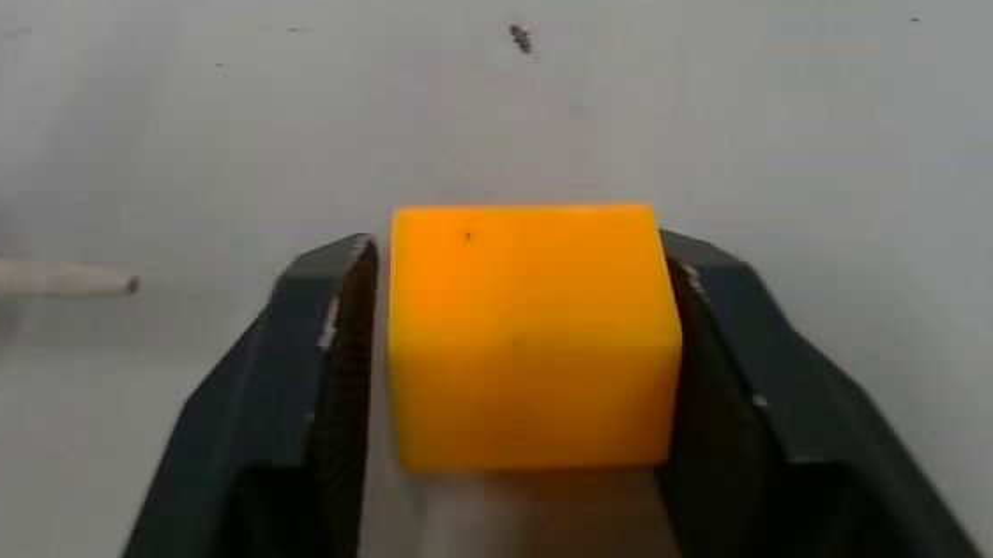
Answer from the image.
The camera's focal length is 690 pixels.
(1) With the gripper opened to 1.5 cm, will the yellow block at <534, 331> fit between the fingers? True or false?
Solution: False.
(2) Work out how far the yellow block at <534, 331> is from the camera's viewpoint. A rough figure will do.
Solution: 7 cm.
